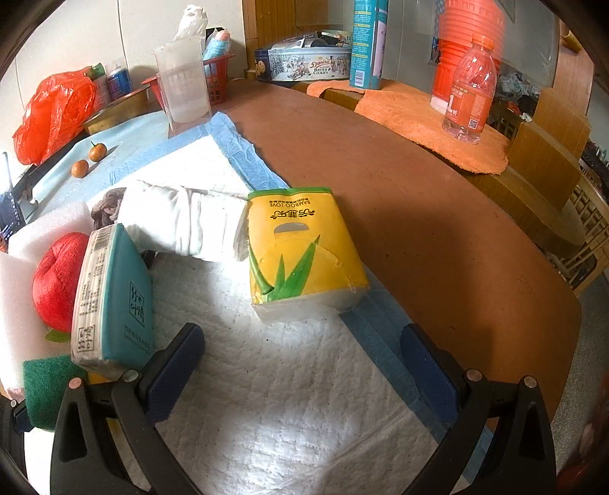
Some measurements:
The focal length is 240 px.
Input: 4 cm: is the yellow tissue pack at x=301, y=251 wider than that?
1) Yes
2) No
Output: 1
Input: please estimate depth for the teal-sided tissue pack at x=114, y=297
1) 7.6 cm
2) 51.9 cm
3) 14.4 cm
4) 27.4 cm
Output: 1
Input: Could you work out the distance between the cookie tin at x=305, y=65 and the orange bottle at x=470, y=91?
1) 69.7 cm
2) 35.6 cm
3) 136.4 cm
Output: 2
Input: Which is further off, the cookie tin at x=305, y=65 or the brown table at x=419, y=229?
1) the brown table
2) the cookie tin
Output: 2
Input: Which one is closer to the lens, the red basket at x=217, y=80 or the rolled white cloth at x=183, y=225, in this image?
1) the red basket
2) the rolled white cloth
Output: 2
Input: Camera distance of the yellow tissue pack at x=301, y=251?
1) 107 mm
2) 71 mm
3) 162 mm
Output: 1
